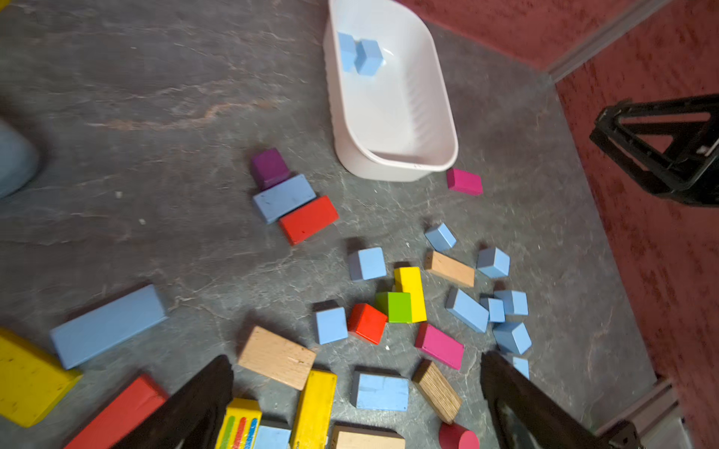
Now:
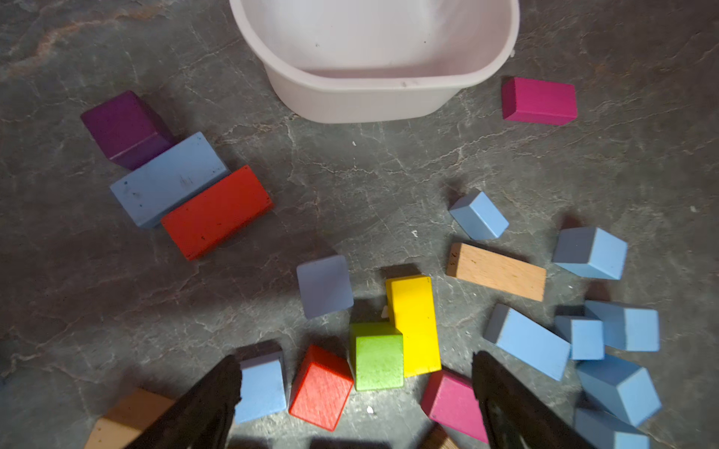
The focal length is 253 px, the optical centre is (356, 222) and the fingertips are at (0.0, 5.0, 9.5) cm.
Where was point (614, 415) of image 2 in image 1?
[512, 352]
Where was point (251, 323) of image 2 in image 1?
[321, 288]
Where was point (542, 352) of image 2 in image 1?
[475, 314]
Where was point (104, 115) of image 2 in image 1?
[263, 158]
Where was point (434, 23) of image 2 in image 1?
[413, 136]
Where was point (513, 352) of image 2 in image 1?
[461, 317]
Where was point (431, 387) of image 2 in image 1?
[421, 333]
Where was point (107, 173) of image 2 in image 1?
[242, 189]
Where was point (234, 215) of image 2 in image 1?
[320, 221]
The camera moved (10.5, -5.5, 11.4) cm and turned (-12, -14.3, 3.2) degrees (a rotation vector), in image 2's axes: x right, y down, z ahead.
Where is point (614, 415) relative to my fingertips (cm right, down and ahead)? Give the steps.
Match in image 1: (512, 352)
Lens distortion: small
Corrected for the turn = (512, 352) rotated by (12, 14.3, -3.2) degrees = (604, 299)
Parallax in y = 299 - 415 = -116 px
Pixels from centre = 299 - 222 = 77 px
Depth = (focal length × move down - pixels from centre × move ahead) / parallax = (253 × (-5.5) - 77 × 11.4) / (-116) = (-1391.5 - 877.8) / (-116) = -2269.3 / (-116) = 19.6 cm
Right of the camera ≈ 20.1 cm
Down from the camera ≈ 14.1 cm
Offset = (right, down, depth) - fingertips = (20.1, 14.1, 19.6) - (0.0, 5.0, 9.5) = (20.1, 9.1, 10.1) cm
Between the fingers? no
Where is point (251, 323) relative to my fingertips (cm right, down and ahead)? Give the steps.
Match in image 1: (321, 288)
Lens distortion: small
Corrected for the turn = (321, 288) rotated by (12, 14.3, -3.2) degrees = (387, 233)
Parallax in x = 387 - 251 = 136 px
Pixels from centre = 387 - 356 = 31 px
Depth = (focal length × move right - pixels from centre × move ahead) / parallax = (253 × 10.5 - 31 × 11.4) / 136 = (2656.5 - 353.4) / 136 = 2303.1 / 136 = 16.9 cm
Right of the camera ≈ -7.1 cm
Down from the camera ≈ 6.3 cm
Offset = (right, down, depth) - fingertips = (-7.1, 6.3, 16.9) - (0.0, 5.0, 9.5) = (-7.1, 1.3, 7.4) cm
Between the fingers? no
